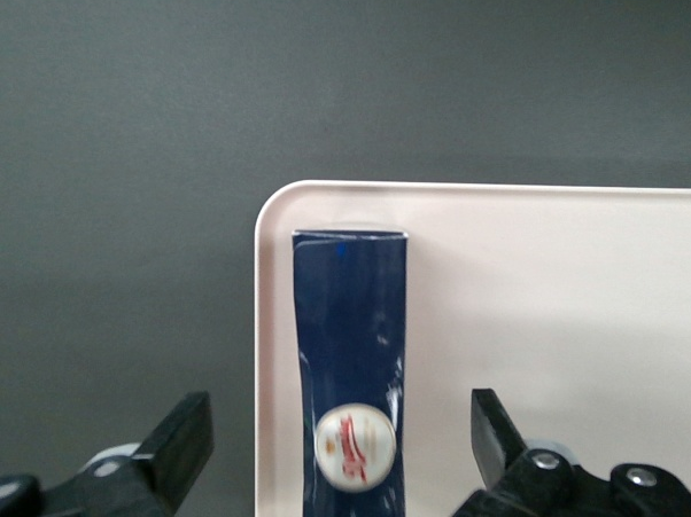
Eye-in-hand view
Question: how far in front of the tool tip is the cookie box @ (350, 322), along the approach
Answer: approx. 0.053 m

